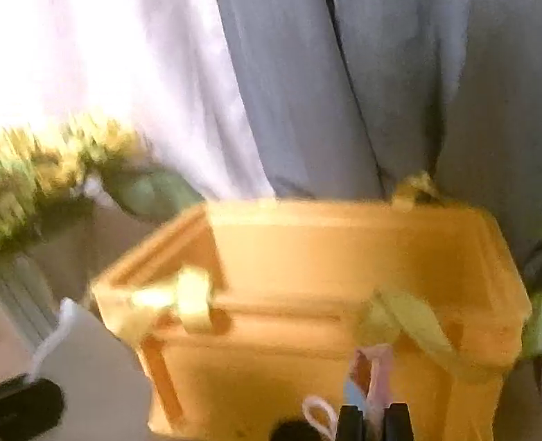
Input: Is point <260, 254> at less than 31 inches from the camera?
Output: yep
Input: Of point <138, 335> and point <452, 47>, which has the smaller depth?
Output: point <138, 335>
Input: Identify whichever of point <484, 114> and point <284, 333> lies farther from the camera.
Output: point <484, 114>
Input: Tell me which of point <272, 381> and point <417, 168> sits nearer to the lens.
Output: point <272, 381>
